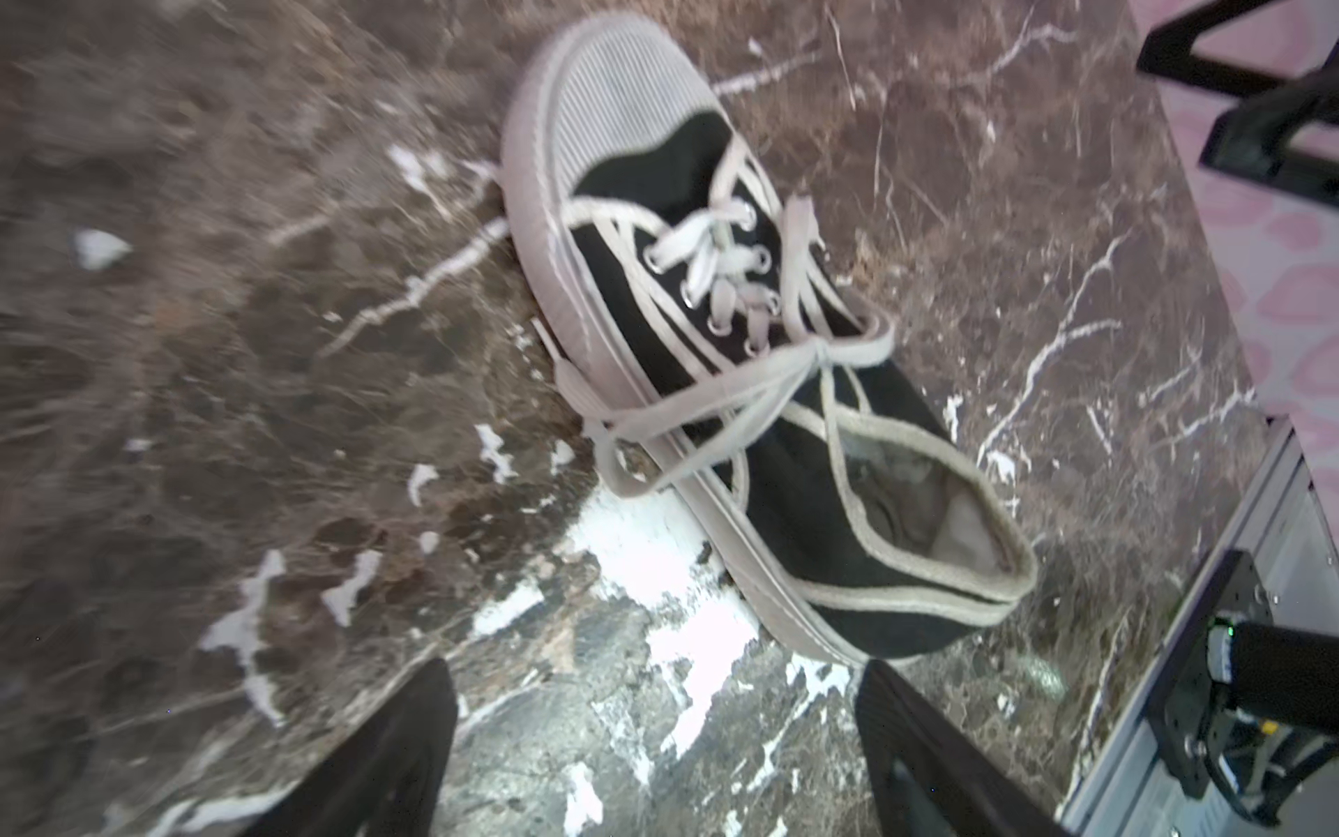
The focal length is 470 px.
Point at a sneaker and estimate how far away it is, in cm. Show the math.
Position in the image: (676, 251)
Edges: (538, 55), (905, 659)
Size in pixels = √((905 - 538)² + (659 - 55)²) = 707 px
Physical size ≈ 22.9 cm
Distance = focal length × physical size / size in pixels = 470 × 22.9 / 707 = 15.2 cm
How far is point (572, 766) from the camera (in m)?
0.165
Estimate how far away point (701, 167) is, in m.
0.167
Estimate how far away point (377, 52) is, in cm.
16.3
